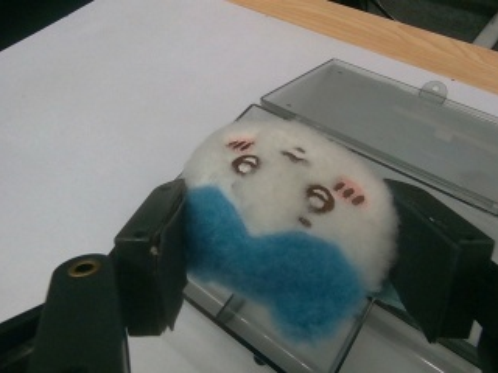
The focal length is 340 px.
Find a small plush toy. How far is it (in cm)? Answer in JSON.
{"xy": [291, 223], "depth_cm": 6.8}
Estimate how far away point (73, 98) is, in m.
0.31
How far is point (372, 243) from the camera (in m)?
0.07
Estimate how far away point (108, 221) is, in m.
0.23
